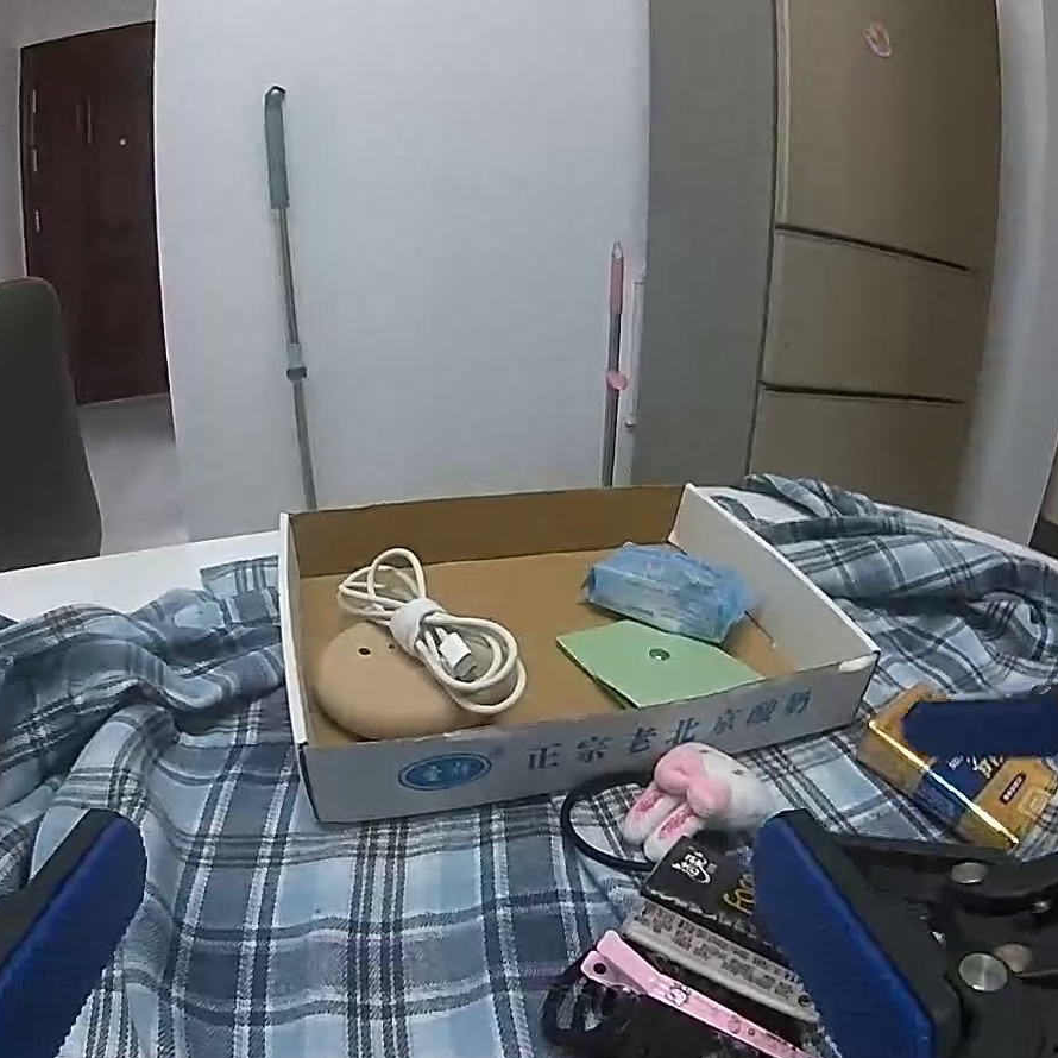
Check whether the blue tissue pack measures more than 2 centimeters from side to side. True or false?

true

Figure out the length of the blue tissue pack.

7.8 centimeters

Distance of the blue tissue pack from the lens?

35.1 centimeters

I want the one farther from the camera, the plush toy at (699,789) or the cardboard box at (514,559).

the cardboard box

